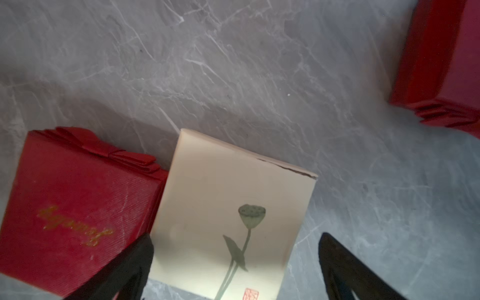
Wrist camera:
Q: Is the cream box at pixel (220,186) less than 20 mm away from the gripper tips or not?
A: no
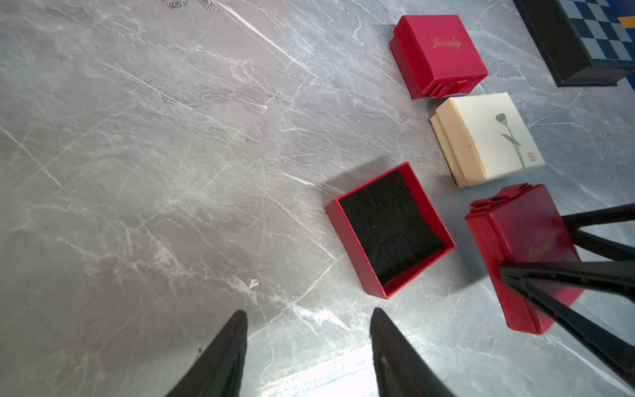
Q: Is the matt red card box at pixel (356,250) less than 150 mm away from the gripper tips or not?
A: yes
